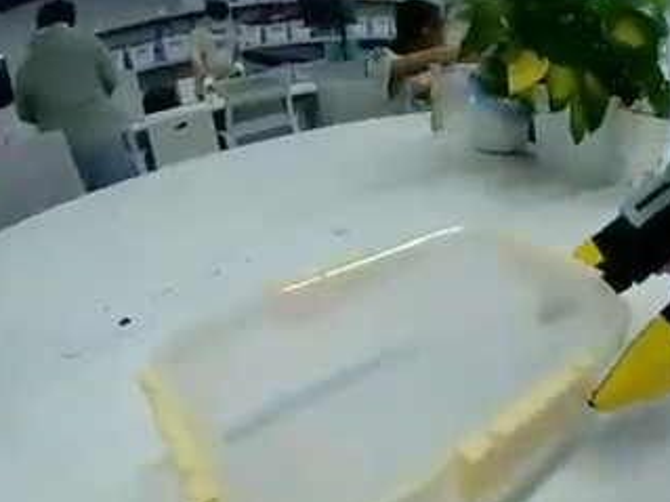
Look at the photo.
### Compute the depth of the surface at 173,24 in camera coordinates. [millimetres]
4831 millimetres

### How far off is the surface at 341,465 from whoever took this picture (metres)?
0.164 metres

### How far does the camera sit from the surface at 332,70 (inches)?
77.2 inches

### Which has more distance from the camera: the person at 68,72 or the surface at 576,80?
the person at 68,72

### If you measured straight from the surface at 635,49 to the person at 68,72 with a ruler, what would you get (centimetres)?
231.6 centimetres

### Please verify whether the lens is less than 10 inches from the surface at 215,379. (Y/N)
Y

